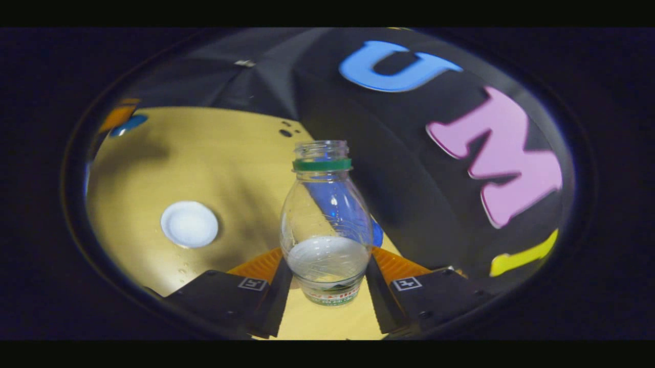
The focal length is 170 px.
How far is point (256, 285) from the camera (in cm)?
7.2
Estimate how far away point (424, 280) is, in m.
0.070
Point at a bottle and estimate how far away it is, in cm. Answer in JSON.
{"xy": [326, 225], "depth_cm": 9.1}
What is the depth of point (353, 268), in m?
0.098
